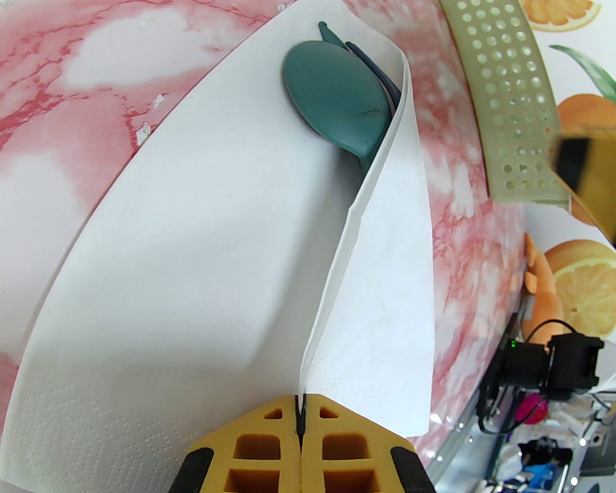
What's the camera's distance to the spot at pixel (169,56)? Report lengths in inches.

The depth is 2.6 inches.

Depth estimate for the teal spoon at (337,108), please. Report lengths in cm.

About 9.2 centimetres from the camera.

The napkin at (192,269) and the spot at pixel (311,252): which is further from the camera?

Farther: the spot at pixel (311,252)

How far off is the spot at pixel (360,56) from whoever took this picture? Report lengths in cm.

About 10.8 centimetres from the camera.

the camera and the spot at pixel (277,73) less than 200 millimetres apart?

yep

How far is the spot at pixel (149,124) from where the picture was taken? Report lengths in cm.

Approximately 6.4 centimetres.

